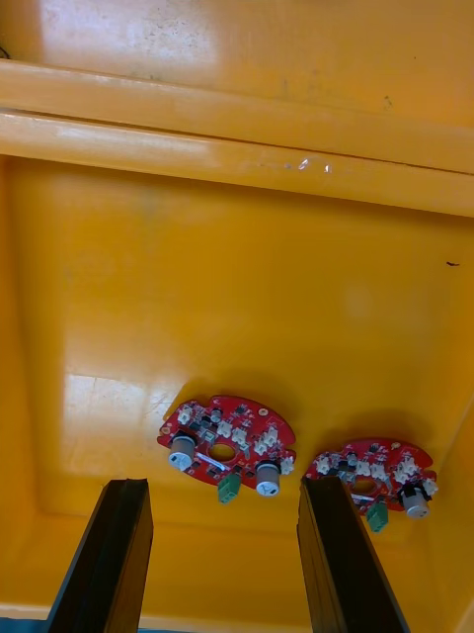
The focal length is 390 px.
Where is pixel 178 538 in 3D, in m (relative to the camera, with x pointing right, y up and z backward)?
(-0.039, -0.183, -0.305)

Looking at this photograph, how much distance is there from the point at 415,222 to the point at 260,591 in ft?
0.905

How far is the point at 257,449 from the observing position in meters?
0.258

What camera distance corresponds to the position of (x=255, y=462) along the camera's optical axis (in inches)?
10.71

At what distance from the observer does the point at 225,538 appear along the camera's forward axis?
309 millimetres

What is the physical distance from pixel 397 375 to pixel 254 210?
145 mm

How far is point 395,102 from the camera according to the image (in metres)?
0.193

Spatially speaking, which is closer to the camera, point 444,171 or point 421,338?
point 444,171

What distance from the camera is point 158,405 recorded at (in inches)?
10.51

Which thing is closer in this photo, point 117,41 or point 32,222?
point 117,41

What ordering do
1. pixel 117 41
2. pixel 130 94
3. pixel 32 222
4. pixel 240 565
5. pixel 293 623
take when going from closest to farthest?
pixel 130 94 < pixel 117 41 < pixel 32 222 < pixel 293 623 < pixel 240 565

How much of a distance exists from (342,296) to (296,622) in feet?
0.754

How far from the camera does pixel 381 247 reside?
0.726ft

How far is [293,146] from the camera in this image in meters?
0.141

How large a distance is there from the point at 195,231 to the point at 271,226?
4.3cm

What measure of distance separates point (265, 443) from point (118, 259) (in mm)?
150

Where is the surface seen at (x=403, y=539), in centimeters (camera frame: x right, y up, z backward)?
(14.5, -19.1, -31.6)

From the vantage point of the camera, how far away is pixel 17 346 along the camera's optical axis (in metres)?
0.243

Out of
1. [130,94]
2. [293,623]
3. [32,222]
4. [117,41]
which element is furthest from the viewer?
[293,623]

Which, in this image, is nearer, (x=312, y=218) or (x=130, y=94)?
(x=130, y=94)

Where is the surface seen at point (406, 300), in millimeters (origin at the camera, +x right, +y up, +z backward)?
(108, 4, -234)

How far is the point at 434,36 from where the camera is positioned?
182 millimetres

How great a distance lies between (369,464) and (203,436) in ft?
0.381
